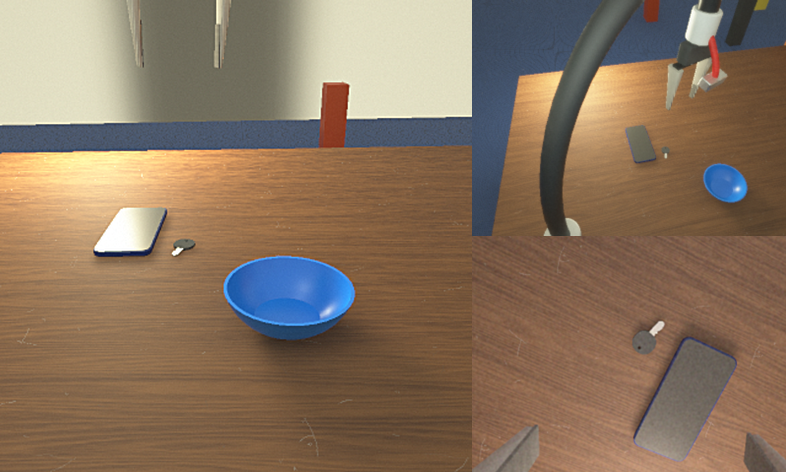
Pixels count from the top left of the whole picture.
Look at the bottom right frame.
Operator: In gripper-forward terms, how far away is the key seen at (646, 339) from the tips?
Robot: 8 in or so.
